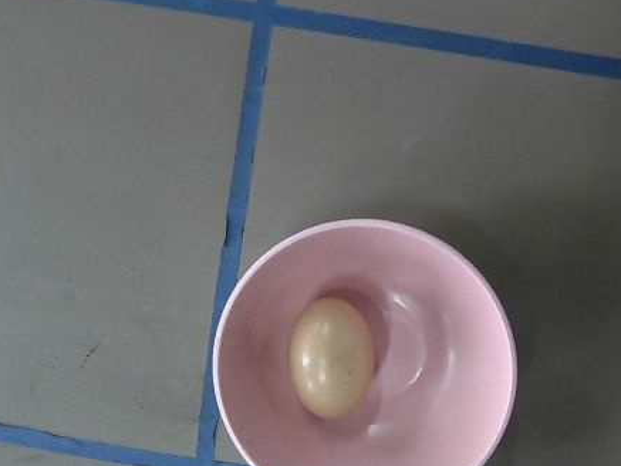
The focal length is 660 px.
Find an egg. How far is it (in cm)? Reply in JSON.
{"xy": [331, 350], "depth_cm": 31.2}
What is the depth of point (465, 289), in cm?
29.9
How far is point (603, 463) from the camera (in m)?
0.346
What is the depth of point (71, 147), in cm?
34.3
